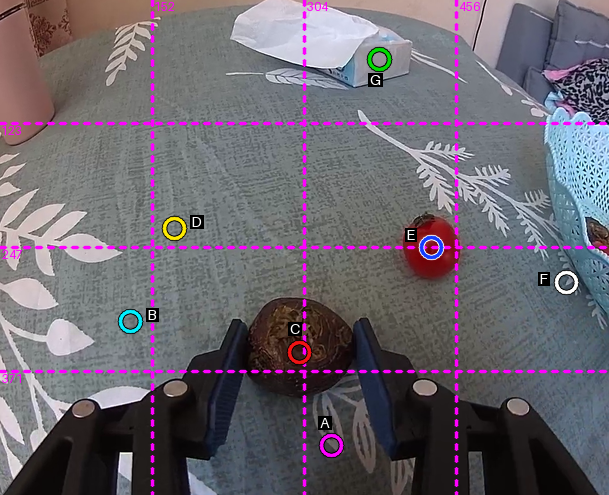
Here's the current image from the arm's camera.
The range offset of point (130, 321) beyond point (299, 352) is 2.1 cm.
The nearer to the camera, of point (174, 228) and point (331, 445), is point (331, 445).
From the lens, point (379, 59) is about 25.1 cm away.
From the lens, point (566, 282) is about 15.5 cm away.
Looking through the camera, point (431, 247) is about 13.7 cm away.
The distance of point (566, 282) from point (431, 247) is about 11.6 cm.
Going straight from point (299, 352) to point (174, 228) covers 9.6 cm.
